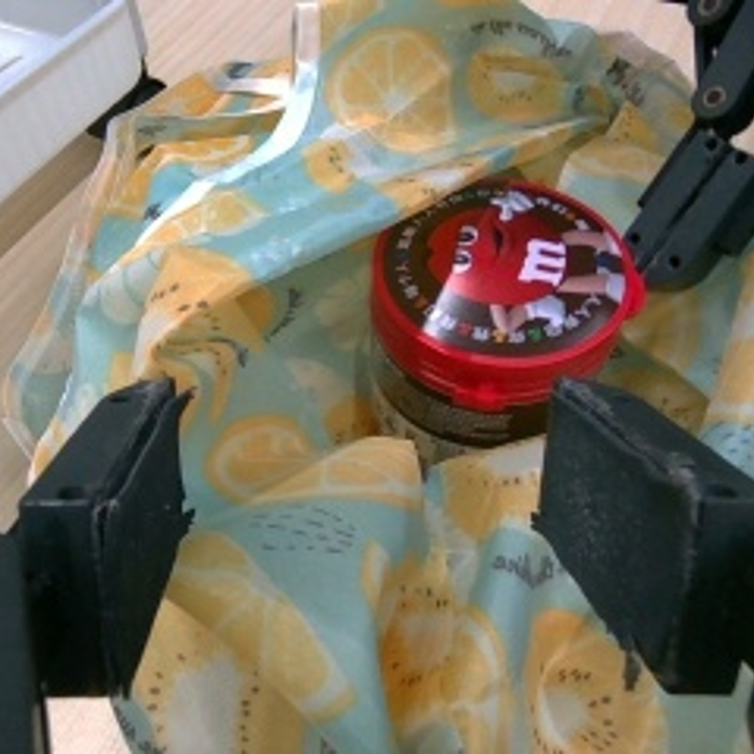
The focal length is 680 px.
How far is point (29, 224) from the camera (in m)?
0.307
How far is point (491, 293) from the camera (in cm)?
16.6
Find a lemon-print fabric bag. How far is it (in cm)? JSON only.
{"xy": [309, 139], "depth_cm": 21.0}
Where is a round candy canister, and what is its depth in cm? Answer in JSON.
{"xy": [510, 290], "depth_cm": 16.6}
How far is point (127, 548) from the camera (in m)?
0.077
